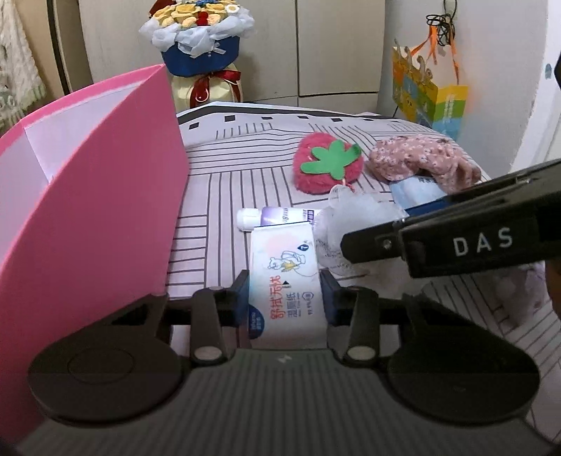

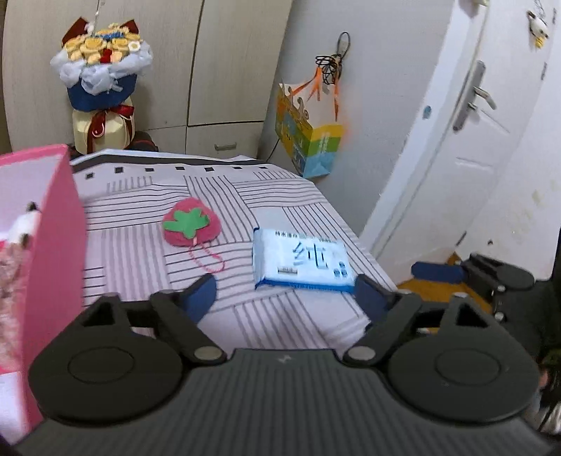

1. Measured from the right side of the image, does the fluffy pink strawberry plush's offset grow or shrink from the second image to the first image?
shrink
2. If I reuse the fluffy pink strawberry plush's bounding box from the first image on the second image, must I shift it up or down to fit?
down
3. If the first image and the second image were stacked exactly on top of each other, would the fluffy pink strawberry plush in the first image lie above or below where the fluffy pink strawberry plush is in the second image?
above
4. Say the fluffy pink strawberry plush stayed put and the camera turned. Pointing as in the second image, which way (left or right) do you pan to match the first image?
left
